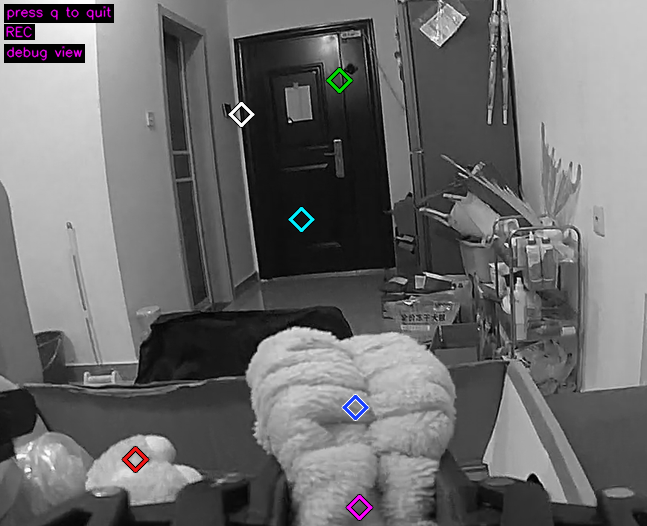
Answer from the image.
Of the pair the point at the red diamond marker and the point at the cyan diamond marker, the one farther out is the point at the cyan diamond marker.
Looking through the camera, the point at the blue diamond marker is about 0.4ft away.
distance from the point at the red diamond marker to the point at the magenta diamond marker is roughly 0.6ft
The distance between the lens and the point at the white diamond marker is 15.1ft.
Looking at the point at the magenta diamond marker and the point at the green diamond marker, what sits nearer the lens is the point at the magenta diamond marker.
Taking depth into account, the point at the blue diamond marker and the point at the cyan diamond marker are 15.0ft apart.
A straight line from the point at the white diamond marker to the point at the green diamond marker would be 2.8ft long.
